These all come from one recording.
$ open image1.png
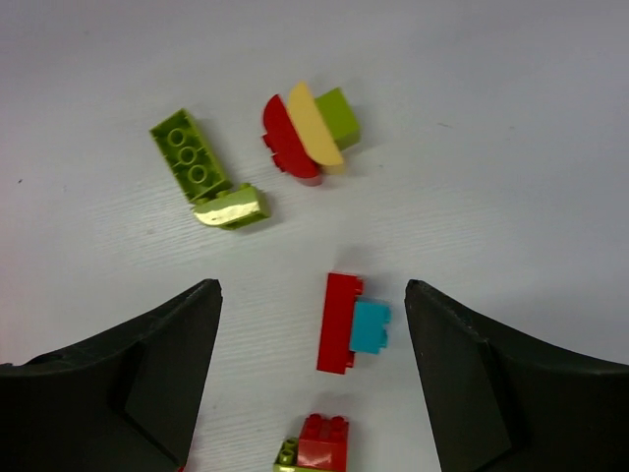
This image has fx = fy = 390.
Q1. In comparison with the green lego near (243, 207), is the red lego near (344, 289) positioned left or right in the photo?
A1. right

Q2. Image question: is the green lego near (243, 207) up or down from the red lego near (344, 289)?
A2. up

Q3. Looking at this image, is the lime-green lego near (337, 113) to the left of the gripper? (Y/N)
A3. N

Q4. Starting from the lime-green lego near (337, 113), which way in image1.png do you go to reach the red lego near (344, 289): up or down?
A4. down

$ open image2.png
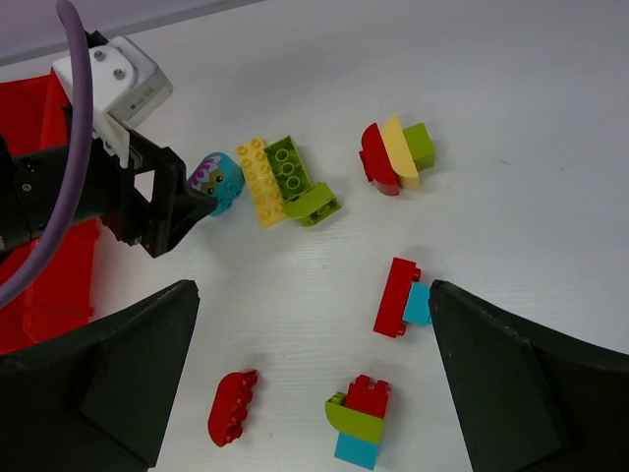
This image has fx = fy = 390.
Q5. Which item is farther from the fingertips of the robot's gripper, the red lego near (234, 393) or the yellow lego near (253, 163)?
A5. the yellow lego

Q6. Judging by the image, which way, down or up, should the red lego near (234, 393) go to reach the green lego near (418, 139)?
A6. up

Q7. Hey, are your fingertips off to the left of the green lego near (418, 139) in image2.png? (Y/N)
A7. Y

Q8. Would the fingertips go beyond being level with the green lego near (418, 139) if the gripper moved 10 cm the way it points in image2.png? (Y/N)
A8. N

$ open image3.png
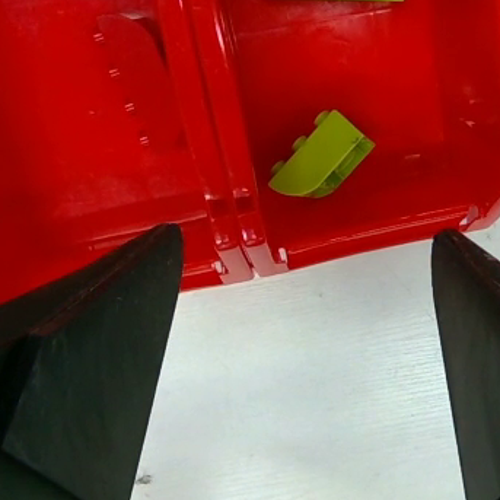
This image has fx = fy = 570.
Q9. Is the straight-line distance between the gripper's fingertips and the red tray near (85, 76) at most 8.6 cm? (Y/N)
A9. N

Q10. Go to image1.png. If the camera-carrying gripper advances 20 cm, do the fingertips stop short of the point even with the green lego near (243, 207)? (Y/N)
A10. N

